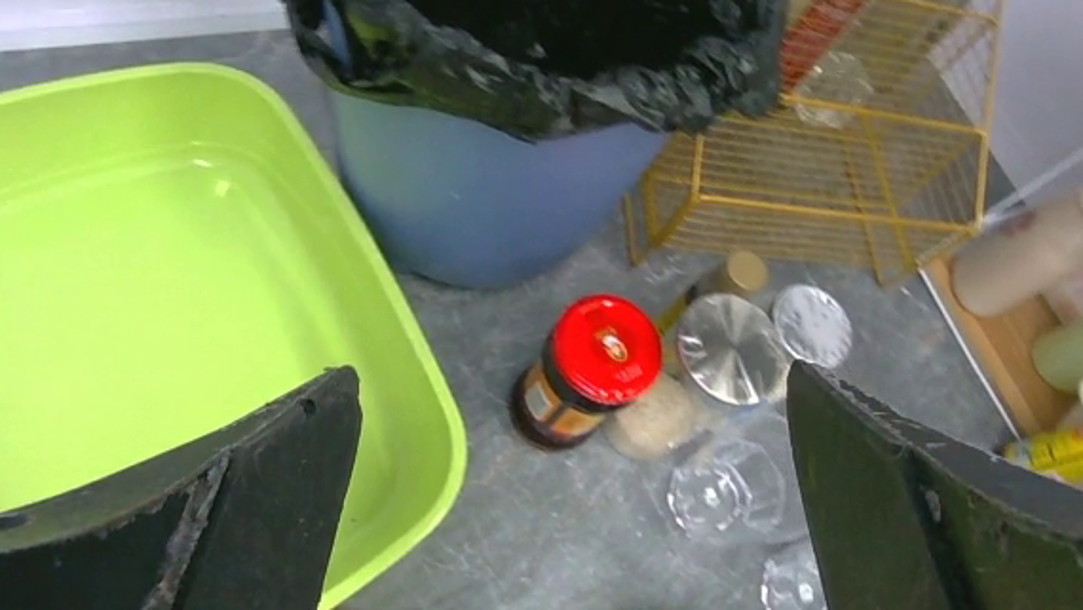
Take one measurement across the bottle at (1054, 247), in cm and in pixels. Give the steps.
Physical span ≈ 5.9 cm
Opposite edges: (1032, 211), (1070, 272)
Apparent span = √((1070 − 1032)² + (272 − 211)²) = 72 px
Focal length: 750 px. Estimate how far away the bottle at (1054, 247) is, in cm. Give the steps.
Depth = focal length × physical span ÷ apparent span = 750 × 5.9 ÷ 72 = 61.5 cm
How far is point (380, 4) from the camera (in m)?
0.307
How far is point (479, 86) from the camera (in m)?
0.312
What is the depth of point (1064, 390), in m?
0.685
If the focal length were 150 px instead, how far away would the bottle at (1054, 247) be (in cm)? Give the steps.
Depth = focal length × physical span ÷ apparent span = 150 × 5.9 ÷ 72 = 12.3 cm
